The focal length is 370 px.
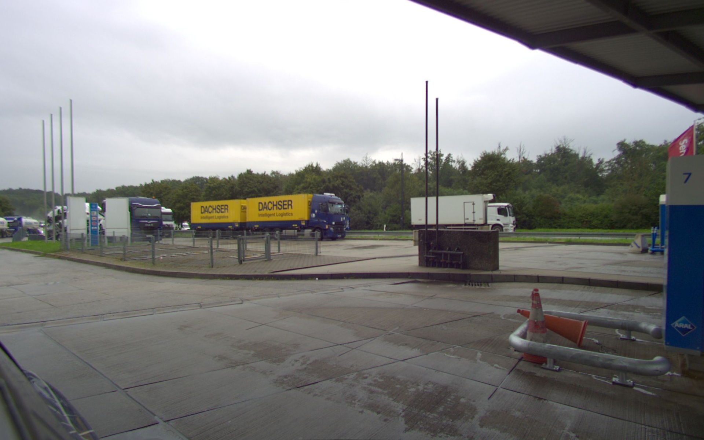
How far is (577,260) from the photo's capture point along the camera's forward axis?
13.5 metres

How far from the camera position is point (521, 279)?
877cm

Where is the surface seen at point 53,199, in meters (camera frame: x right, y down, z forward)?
(-22.74, -1.47, 28.36)

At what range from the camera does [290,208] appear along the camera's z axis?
32683mm

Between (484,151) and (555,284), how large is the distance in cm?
4010

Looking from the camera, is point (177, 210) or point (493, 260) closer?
point (493, 260)

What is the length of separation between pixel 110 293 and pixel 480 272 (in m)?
8.76

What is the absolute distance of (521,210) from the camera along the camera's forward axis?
134 feet

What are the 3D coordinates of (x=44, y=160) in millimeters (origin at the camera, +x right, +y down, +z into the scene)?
(-24744, -4659, 29962)

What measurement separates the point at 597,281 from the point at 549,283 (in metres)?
0.96

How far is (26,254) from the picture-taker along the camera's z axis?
838 inches

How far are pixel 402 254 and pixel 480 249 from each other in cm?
756

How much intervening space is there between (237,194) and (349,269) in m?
53.8

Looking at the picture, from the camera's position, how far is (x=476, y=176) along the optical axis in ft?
147

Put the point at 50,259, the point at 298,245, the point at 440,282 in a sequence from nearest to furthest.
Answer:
the point at 440,282 < the point at 298,245 < the point at 50,259

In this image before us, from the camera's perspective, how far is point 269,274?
968cm

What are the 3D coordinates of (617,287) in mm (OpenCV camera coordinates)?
(5698, 1406, 7698)

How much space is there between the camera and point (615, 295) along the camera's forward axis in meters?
7.31

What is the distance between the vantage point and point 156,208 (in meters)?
30.3

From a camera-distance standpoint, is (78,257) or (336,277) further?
(78,257)

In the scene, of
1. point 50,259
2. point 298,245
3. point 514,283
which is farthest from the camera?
point 50,259

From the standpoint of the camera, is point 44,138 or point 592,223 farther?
point 592,223

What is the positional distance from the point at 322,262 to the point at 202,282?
13.5 ft
